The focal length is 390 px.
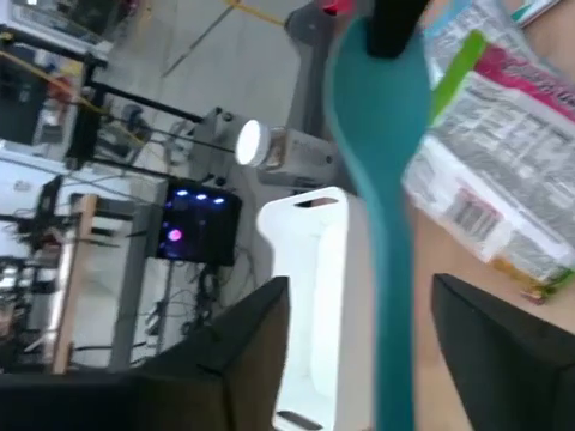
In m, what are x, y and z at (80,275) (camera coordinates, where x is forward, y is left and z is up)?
(2.179, 1.106, -0.326)

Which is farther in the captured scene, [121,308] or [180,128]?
[180,128]

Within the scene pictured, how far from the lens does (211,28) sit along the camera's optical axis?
3.852m

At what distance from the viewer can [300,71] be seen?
17.64 inches

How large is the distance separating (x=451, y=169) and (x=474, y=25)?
11.6 centimetres

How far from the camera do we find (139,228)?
2.485 metres

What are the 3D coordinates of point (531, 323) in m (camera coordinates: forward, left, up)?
(0.069, -0.046, -0.021)

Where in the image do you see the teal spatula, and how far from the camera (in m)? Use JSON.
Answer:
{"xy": [377, 180], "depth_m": 0.103}

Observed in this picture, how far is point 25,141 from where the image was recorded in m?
2.409

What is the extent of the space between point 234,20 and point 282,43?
3.510 ft

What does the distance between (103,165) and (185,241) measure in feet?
3.333

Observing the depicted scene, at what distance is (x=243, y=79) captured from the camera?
9.798ft

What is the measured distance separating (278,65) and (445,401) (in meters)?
2.550

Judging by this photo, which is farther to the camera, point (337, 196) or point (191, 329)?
point (191, 329)

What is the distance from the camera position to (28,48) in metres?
2.393

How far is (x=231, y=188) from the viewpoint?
2.798 meters

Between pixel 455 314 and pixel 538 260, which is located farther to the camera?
pixel 538 260

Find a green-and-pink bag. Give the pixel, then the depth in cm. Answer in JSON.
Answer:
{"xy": [546, 157], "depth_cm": 20.3}

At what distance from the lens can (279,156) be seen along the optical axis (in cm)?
38.8
